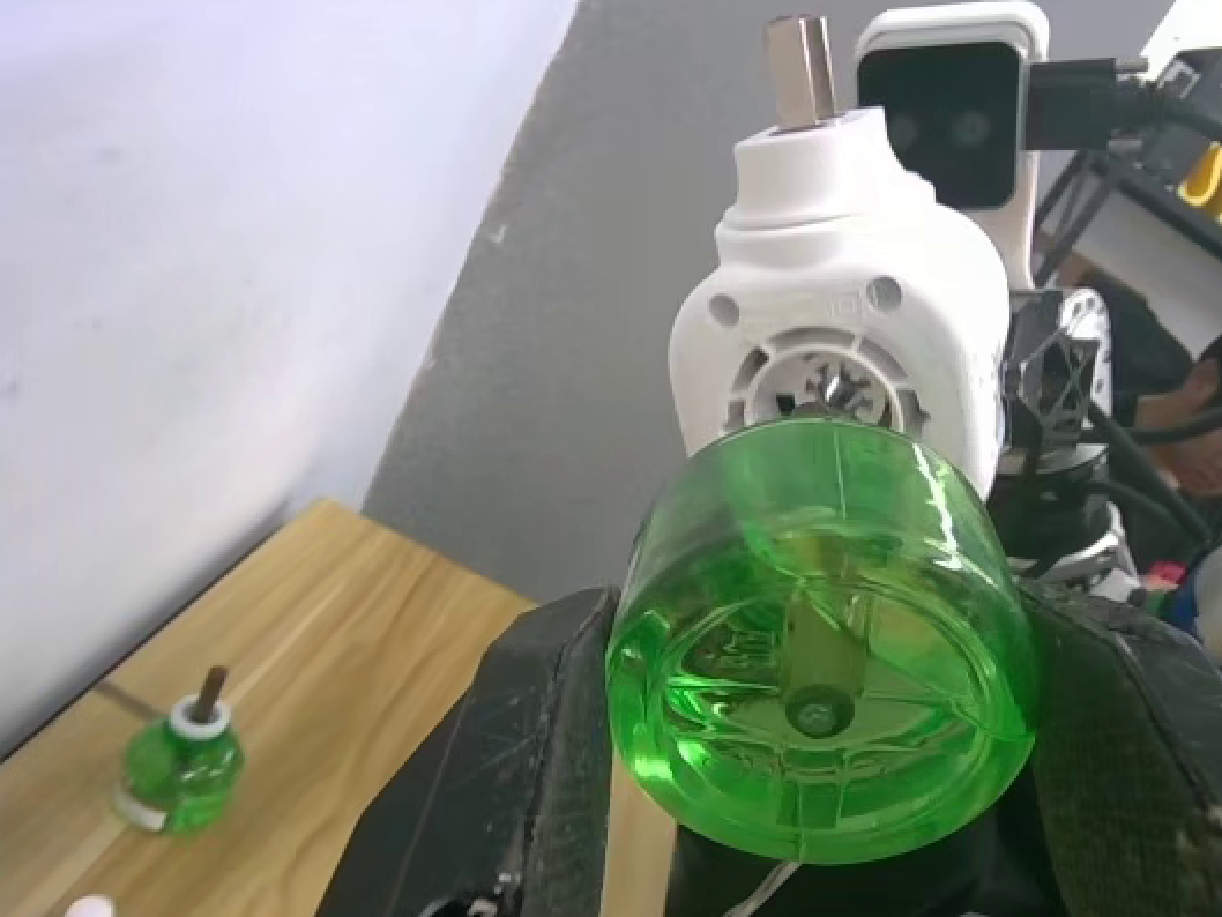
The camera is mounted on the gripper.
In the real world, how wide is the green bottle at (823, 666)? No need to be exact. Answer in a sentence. The true width of the green bottle at (823, 666) is 4 cm.
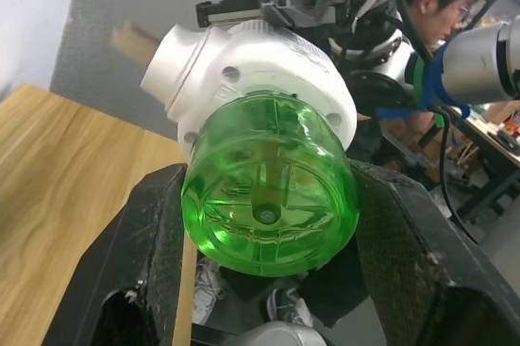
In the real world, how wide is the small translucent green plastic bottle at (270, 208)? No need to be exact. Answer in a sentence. The true width of the small translucent green plastic bottle at (270, 208) is 4 cm.
